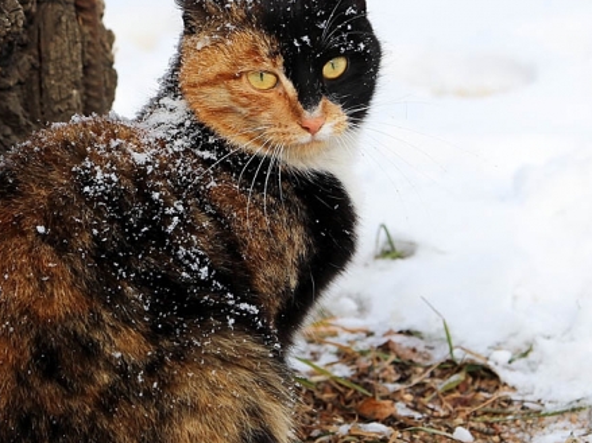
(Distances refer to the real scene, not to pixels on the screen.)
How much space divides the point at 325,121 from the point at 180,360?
0.78 metres

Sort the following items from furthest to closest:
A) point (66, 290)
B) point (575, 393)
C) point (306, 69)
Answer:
point (575, 393)
point (306, 69)
point (66, 290)

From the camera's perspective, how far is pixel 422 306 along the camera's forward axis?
376 cm

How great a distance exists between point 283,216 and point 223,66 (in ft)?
1.45

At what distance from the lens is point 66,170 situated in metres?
2.37

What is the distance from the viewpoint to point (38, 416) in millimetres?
2102

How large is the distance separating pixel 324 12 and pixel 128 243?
2.87ft

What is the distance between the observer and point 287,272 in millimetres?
2573

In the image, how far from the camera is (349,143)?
9.39 ft

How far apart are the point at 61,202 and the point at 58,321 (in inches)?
12.1

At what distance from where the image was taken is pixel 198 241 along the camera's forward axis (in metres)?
2.40

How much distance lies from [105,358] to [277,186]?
72cm

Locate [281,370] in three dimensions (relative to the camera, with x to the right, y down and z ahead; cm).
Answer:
(-4, 40, 254)

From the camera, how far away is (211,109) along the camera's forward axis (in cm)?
262

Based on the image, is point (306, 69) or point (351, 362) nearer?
point (306, 69)

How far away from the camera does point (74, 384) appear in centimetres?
213

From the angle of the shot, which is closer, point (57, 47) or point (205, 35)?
point (205, 35)

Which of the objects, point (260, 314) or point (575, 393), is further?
point (575, 393)

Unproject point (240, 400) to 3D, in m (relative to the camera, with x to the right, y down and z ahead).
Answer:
(-0.14, 0.44, 2.33)

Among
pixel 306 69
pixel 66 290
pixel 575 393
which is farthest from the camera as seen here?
pixel 575 393

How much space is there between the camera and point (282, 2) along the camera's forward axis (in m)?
2.61

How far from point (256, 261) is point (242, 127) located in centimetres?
38

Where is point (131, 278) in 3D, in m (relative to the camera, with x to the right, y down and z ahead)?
(-0.39, 0.14, 2.26)
